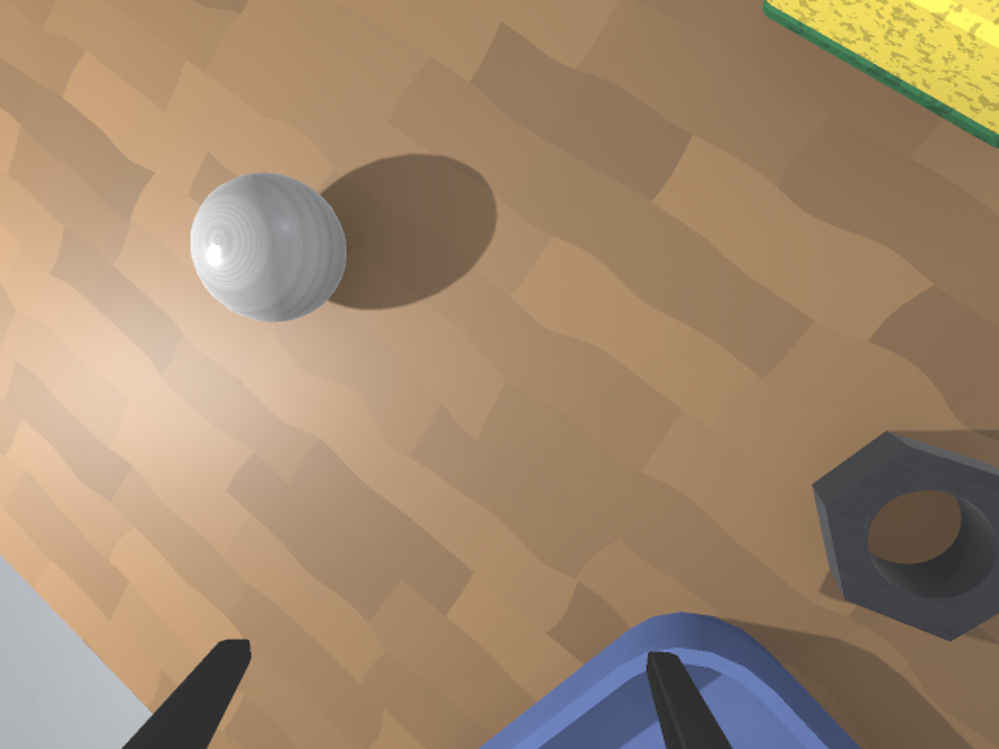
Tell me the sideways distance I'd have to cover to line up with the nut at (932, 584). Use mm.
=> right 111 mm
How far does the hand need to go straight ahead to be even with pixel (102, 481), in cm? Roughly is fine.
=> 11 cm
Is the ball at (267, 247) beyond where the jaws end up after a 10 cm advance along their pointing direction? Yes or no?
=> no
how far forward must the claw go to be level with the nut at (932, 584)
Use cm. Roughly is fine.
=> 2 cm
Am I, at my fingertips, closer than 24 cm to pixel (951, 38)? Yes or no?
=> yes
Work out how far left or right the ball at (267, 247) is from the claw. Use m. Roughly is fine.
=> left 0.05 m
